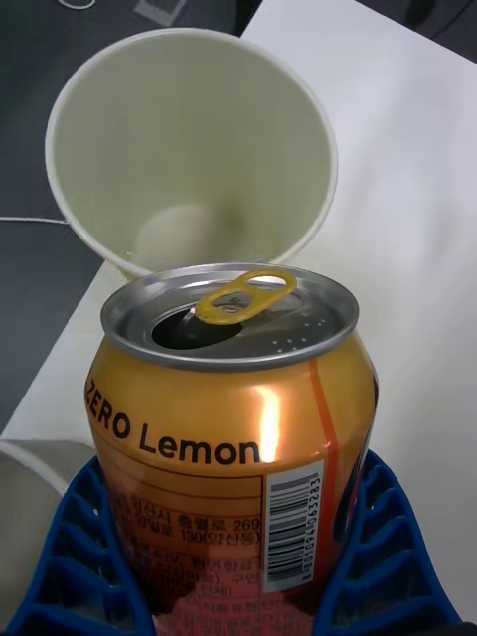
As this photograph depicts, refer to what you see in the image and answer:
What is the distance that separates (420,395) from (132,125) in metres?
0.463

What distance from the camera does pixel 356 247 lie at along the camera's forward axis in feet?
1.801

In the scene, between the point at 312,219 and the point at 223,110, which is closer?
the point at 312,219

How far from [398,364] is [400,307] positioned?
79 mm

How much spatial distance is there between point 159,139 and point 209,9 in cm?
151.1

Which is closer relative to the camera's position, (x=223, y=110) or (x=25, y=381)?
(x=223, y=110)

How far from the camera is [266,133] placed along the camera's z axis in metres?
0.356

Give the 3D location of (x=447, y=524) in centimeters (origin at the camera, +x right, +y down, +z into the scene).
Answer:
(26.0, 25.2, 47.7)

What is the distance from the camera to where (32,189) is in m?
1.267

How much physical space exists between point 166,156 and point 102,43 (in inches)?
54.24

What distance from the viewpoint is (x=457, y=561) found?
0.469m

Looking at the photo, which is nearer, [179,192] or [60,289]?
[179,192]

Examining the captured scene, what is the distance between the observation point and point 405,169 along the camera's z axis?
1.943 ft

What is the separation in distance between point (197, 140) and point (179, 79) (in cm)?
7.0

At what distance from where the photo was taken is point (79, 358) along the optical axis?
46.7cm

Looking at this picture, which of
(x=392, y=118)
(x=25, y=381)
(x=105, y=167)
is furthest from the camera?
(x=25, y=381)

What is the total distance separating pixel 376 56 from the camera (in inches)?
25.01

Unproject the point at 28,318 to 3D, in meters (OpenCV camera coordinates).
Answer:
(-0.655, -0.005, 1.220)

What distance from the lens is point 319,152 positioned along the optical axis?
0.311 m

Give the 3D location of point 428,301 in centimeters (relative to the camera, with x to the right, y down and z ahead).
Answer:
(26.9, -2.6, 54.6)

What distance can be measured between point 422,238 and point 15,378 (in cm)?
116.9

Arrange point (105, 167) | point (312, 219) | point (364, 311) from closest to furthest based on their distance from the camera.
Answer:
point (312, 219), point (105, 167), point (364, 311)

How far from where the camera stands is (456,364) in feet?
1.735
